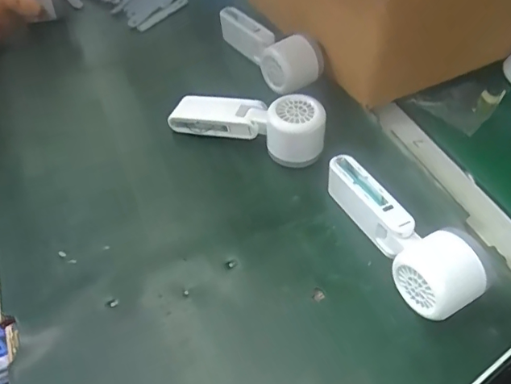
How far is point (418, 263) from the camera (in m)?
0.390
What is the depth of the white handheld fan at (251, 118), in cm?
50.8
